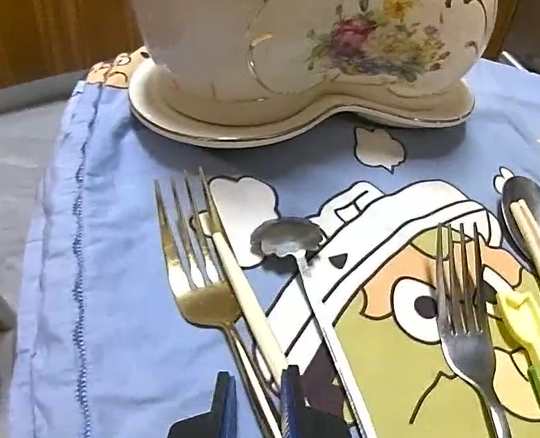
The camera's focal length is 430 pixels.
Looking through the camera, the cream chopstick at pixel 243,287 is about 148 millimeters away.
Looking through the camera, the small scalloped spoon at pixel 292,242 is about 168 millimeters away.
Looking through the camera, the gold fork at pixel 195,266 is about 157 millimeters away.
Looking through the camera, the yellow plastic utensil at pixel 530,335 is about 145 millimeters away.
